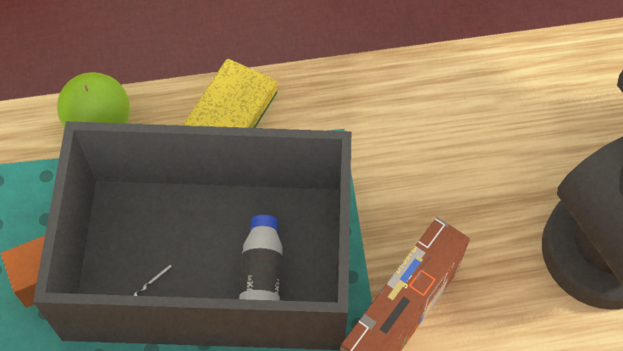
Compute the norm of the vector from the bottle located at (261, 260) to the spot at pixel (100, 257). about 18.8 centimeters
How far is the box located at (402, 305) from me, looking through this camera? about 92.8 centimeters
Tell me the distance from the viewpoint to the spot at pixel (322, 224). about 107.0 centimeters
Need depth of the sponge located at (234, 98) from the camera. about 111.8 centimeters
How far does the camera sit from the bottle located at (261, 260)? about 100.2 centimeters
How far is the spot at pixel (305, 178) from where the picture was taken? about 106.9 centimeters
